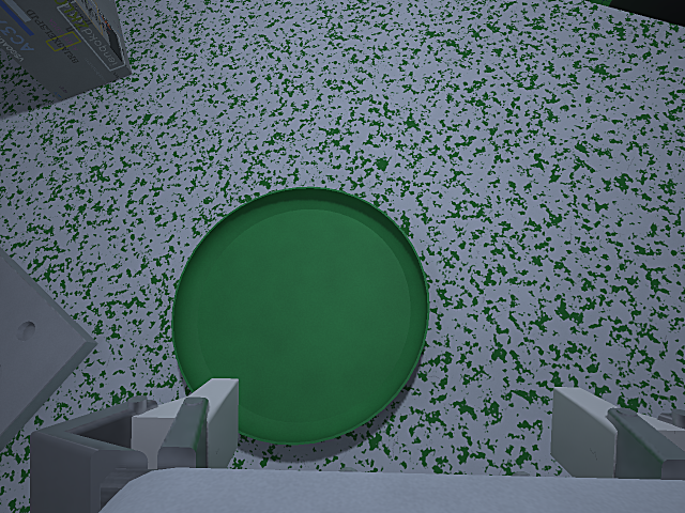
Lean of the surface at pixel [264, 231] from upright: 90°
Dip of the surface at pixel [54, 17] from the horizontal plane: 90°
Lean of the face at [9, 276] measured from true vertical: 90°
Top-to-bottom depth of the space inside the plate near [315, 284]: 0.5 inches
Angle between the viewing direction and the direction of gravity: 21°
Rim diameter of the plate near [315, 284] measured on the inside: 5.6 inches
